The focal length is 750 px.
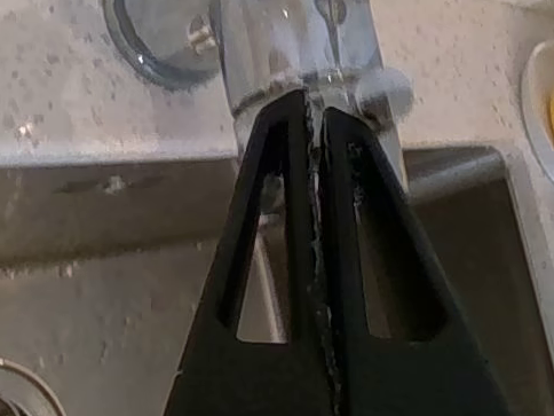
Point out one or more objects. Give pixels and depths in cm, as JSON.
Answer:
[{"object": "tap", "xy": [292, 4], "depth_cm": 20.2}]

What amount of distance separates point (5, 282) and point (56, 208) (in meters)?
0.145

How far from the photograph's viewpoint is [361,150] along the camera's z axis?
121 mm

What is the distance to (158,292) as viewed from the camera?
502mm

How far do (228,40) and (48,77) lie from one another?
0.192ft

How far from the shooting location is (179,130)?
259 millimetres

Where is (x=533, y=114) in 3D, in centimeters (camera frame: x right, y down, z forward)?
(15.0, -5.6, 44.1)

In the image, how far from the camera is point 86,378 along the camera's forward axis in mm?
455

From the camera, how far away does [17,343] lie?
16.88 inches

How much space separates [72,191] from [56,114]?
62mm

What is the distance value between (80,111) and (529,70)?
1.010ft

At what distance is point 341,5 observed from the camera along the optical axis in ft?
0.674

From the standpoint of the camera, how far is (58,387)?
1.449 feet

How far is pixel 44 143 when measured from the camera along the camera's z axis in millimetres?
219

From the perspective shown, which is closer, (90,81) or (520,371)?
(90,81)

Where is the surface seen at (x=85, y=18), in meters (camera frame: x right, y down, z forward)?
(-0.064, -0.062, 0.237)
